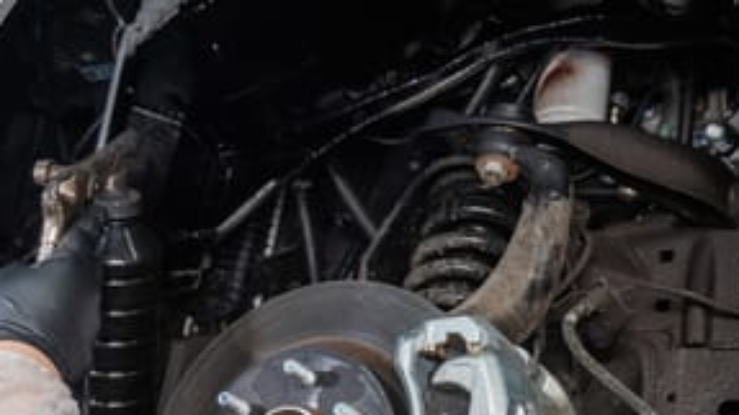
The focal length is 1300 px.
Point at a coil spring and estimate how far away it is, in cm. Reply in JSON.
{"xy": [459, 238], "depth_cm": 110.7}
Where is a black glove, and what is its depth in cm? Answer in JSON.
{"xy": [50, 302], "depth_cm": 114.2}
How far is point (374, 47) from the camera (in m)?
1.302
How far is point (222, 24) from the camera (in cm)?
124.7
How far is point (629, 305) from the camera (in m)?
1.072
